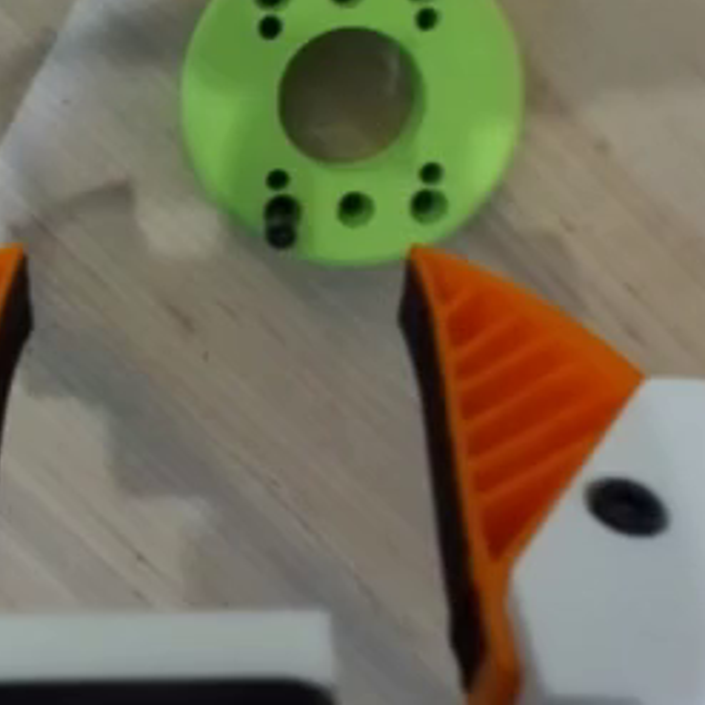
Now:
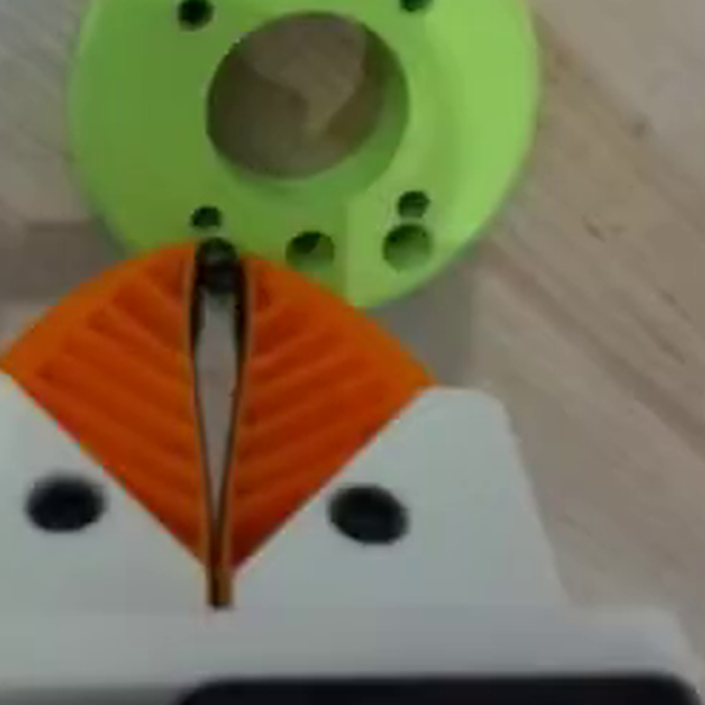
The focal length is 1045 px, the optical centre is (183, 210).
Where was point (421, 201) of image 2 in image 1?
moved
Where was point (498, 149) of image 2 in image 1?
moved
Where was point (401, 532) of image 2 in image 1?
on the gripper
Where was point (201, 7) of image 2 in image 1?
moved
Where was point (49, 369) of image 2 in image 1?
on the gripper
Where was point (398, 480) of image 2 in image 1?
on the gripper
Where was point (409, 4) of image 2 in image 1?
moved
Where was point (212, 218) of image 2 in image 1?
moved
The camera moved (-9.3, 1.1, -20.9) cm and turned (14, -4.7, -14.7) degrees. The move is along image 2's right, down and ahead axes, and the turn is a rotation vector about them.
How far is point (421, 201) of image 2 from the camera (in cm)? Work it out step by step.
Same point in image 1: it moved, so can't triangulate
Estimated depth ≈ 19.2 cm
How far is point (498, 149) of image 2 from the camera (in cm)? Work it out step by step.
Same point in image 1: it moved, so can't triangulate
Estimated depth ≈ 18.8 cm
